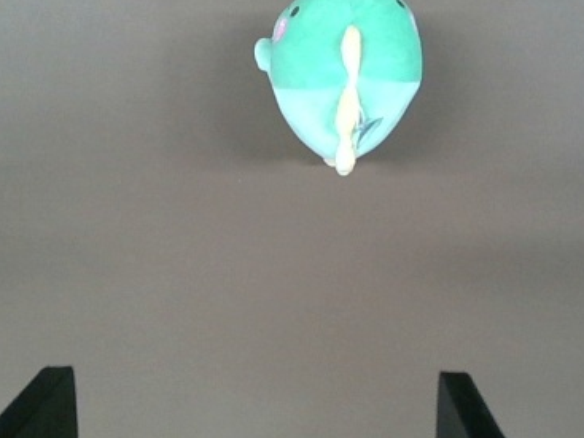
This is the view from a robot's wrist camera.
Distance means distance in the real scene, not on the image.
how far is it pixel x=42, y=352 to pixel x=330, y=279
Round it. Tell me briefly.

The estimated distance from pixel x=330, y=279 to pixel x=42, y=352 is 0.31 m.

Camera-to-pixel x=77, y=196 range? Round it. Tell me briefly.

The distance from the camera to pixel x=77, y=196 is 0.60 m.

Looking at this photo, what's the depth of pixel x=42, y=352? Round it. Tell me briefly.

The range from the camera to pixel x=42, y=352 is 0.65 m.

